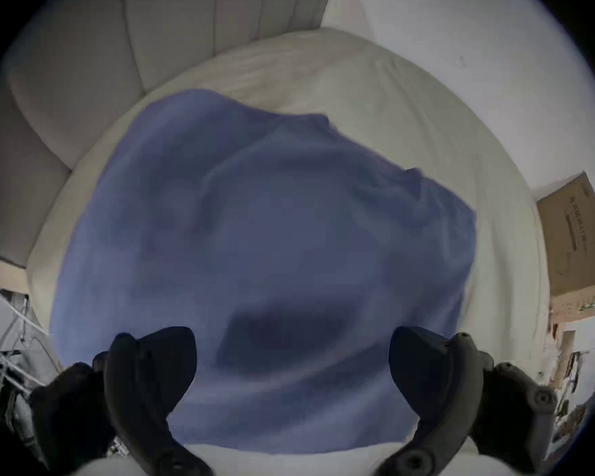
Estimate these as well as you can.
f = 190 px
Could you tell me how far apart point (x=397, y=184) and point (x=342, y=97) really are (inches)? Just the number.
Answer:
5.8
Who's closer to the camera, point (x=201, y=286) or point (x=397, y=184)?
Answer:
point (x=201, y=286)
How far back from the lens is point (x=401, y=119) (inches)? Just the number.
Answer:
9.1
In this image, is point (x=183, y=269) over 2in away from the camera? (yes/no)
Answer:
Yes.
Estimate depth: point (x=368, y=339). (in inches) Just the number.
Answer:
5.2
